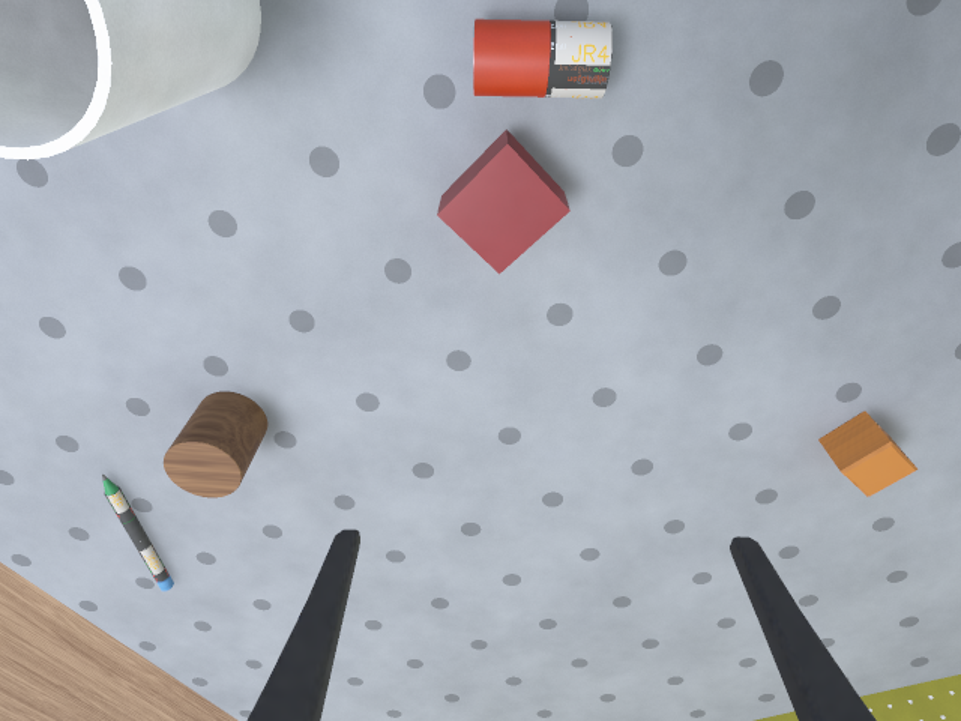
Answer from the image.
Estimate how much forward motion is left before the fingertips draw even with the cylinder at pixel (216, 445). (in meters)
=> 0.16
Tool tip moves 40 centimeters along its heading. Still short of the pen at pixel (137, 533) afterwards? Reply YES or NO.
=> NO
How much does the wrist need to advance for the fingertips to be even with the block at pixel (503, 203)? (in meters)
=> 0.17
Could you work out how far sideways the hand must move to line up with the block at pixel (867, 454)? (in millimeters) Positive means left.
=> -191
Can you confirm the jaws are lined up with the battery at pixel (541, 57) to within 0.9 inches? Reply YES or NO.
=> NO
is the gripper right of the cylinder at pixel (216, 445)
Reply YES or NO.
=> YES
